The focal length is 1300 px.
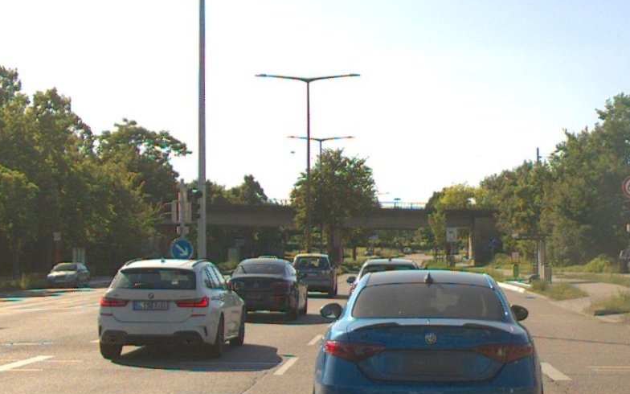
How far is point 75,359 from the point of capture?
19.7 meters

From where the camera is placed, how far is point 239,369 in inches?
708

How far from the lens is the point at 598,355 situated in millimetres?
20312

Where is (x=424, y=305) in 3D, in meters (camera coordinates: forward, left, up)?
(9.62, -0.82, -0.77)

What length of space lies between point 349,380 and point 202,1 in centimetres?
3092

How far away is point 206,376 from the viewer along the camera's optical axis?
16.7m

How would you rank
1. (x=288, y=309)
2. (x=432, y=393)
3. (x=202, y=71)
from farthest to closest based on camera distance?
(x=202, y=71) → (x=288, y=309) → (x=432, y=393)

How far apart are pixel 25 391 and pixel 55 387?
22.9 inches

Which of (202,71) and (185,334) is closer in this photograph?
(185,334)

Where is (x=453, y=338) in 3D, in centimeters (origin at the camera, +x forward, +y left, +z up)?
(933, -100, -98)

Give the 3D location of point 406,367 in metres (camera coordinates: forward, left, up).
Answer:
(9.39, -0.66, -1.18)

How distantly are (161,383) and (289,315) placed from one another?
15878 mm

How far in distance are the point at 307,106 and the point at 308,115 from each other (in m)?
0.56

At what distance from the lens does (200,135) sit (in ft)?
128

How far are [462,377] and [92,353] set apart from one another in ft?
40.3

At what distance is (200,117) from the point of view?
39029 millimetres

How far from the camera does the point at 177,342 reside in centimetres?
1885

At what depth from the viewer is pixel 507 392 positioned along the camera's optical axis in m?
9.24

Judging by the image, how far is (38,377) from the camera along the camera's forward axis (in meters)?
16.7

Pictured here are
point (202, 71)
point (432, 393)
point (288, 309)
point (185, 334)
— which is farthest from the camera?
point (202, 71)

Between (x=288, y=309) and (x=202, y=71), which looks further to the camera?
(x=202, y=71)

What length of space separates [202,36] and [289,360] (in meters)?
21.2
